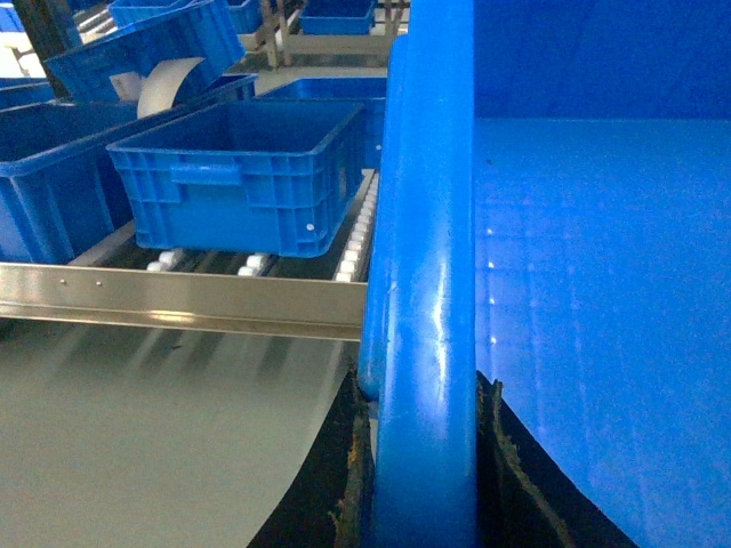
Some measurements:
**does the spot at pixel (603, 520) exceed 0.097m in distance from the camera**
No

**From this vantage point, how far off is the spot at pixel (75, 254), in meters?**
Looks like 0.704m.

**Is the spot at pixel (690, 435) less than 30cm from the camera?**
Yes

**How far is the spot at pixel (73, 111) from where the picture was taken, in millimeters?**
1039mm, roughly.

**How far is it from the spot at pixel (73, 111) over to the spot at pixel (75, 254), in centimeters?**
That's roughly 53.2cm.

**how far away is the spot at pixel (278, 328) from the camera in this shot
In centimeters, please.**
Its depth is about 67.9cm.

